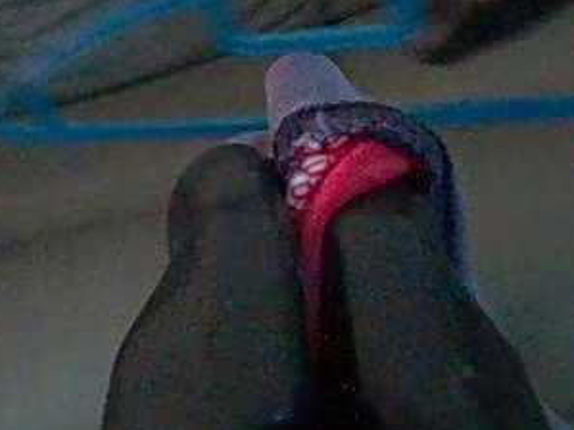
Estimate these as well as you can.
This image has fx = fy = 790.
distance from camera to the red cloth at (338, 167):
7.8 cm
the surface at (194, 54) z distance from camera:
83.7 cm
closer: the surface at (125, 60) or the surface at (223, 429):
The surface at (223, 429)
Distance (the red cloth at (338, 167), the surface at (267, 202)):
0.8 cm
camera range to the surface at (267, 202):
7.7 cm
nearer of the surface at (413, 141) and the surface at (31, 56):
The surface at (413, 141)
